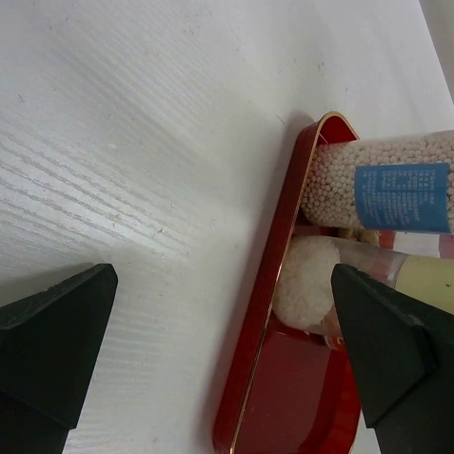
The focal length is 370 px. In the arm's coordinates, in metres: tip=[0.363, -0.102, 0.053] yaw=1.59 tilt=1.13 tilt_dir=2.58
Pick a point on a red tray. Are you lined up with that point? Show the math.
Red tray: at (290, 399)
Spot straight below the gripper: (160, 264)
Offset right in the image ≈ 0.117 m
Offset up in the image ≈ -0.108 m
Image right, in the arm's axes = (cos(yaw), sin(yaw)) = (cos(1.59), sin(1.59)) = (-0.019, 1.000)
Image up, in the arm's axes = (-sin(yaw), cos(yaw)) = (-1.000, -0.019)
Move = offset right * image right + offset up * image up = 0.117 * (-0.019, 1.000) + (-0.108) * (-1.000, -0.019) = (0.106, 0.119) m
New position = tip + move = (0.363, -0.102) + (0.106, 0.119) = (0.469, 0.017) m
Length of the move = sqrt(0.106^2 + 0.119^2) = 0.159 m
Lined up (within 0.02 m)? 0.159 >= 0.02, so no
